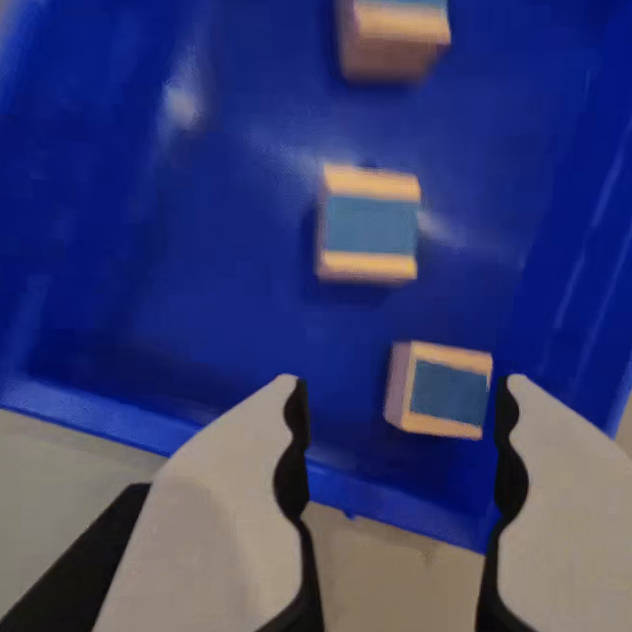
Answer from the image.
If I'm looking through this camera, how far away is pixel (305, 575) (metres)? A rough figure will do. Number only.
0.07

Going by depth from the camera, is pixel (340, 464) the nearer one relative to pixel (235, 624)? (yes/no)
no

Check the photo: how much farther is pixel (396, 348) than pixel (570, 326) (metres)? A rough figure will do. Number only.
0.04

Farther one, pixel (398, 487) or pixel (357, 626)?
pixel (357, 626)

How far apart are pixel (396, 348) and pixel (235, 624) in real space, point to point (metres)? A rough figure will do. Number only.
0.20

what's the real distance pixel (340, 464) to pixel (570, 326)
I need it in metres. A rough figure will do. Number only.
0.13

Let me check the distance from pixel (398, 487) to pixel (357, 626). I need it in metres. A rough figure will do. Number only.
0.10

